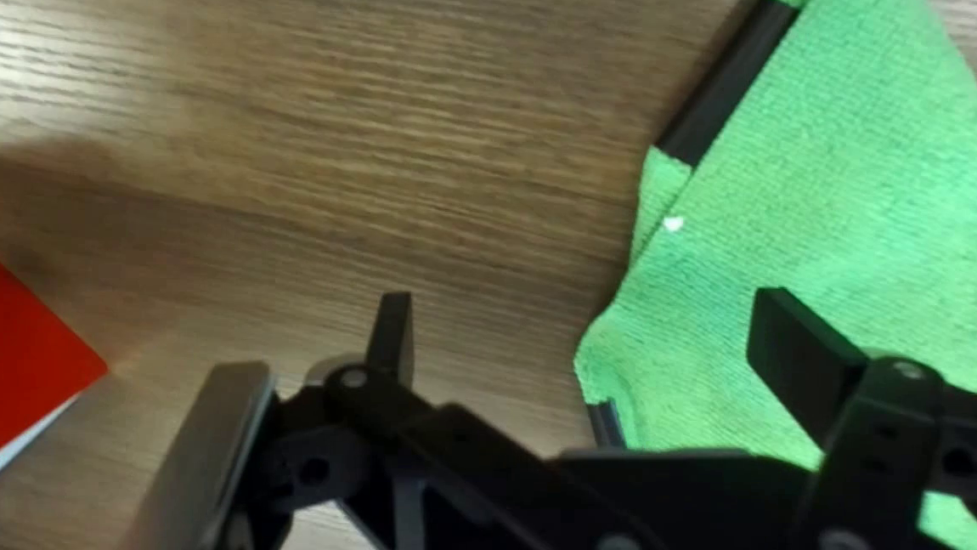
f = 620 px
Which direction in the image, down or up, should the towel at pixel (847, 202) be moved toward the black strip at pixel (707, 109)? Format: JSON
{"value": "up"}

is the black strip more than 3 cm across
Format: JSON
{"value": false}

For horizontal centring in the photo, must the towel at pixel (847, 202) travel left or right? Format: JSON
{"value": "left"}

